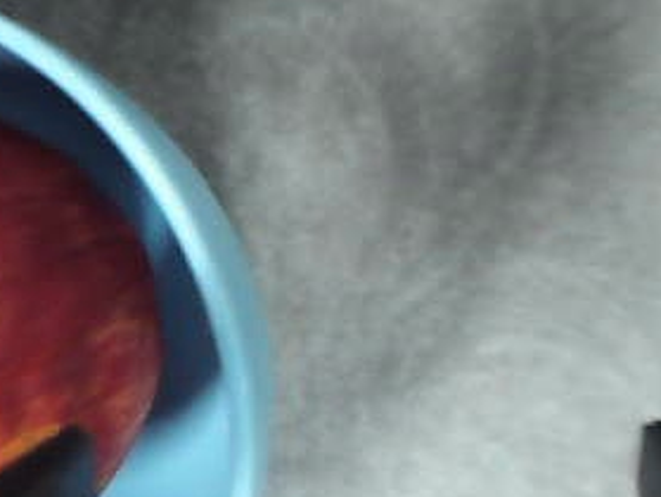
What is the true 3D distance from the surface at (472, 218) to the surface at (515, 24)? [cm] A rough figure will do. about 3 centimetres
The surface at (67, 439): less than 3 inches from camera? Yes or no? no
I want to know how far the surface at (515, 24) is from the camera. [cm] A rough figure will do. about 17 centimetres
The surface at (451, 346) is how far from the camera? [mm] about 181 millimetres
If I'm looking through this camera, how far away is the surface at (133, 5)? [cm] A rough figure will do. about 19 centimetres
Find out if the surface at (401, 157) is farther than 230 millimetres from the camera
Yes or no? no
